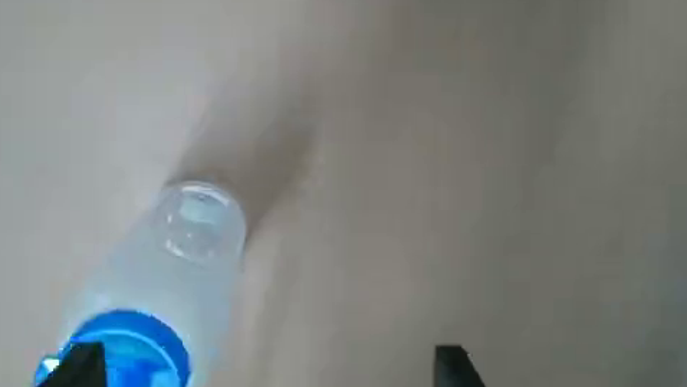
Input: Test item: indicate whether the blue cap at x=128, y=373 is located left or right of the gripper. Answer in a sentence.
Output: The blue cap at x=128, y=373 lies to the gripper's left.
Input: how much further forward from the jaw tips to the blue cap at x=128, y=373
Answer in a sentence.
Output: Ignoring sideways offset, the blue cap at x=128, y=373 is ahead of the fingertips along the gripper's pointing direction by 87 mm.
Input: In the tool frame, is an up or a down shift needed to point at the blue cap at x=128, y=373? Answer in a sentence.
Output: To aim directly at the blue cap at x=128, y=373, the end effector must shift, in its own frame, down.
